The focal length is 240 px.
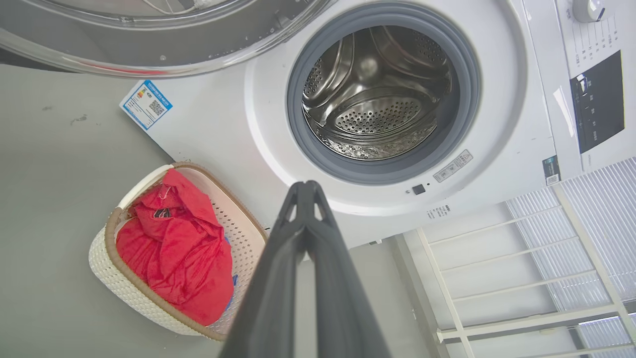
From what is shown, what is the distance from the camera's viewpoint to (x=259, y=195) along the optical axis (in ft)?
1.944

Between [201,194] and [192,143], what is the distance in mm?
135

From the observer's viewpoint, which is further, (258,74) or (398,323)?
(398,323)

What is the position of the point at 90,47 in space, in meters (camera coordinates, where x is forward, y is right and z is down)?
(0.201, -0.197, -0.108)

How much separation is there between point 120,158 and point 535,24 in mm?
771

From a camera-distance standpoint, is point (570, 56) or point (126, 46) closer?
point (126, 46)

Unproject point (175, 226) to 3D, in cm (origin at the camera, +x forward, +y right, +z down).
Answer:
(43.4, -25.4, 9.8)

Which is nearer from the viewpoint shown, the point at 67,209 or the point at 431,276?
the point at 67,209

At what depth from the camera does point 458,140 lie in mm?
459

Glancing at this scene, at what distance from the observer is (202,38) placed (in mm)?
252

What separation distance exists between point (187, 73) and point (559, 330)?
2.291m

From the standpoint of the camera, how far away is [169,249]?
1.382 ft

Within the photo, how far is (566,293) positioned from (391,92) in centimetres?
177.8

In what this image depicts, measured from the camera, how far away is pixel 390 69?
74.1 cm

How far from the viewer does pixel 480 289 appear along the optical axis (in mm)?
1713

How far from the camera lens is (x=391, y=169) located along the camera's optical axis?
1.741 ft

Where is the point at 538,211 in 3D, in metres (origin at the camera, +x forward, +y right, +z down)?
(1.550, 1.473, 0.262)

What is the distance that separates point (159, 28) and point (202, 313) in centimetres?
44.0

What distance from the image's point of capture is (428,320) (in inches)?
68.19

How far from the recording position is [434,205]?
528 mm

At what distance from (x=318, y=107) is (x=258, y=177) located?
0.396m

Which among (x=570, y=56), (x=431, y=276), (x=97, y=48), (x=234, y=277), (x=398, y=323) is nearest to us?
(x=97, y=48)

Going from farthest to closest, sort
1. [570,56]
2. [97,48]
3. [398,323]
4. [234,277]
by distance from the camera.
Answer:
1. [398,323]
2. [234,277]
3. [570,56]
4. [97,48]
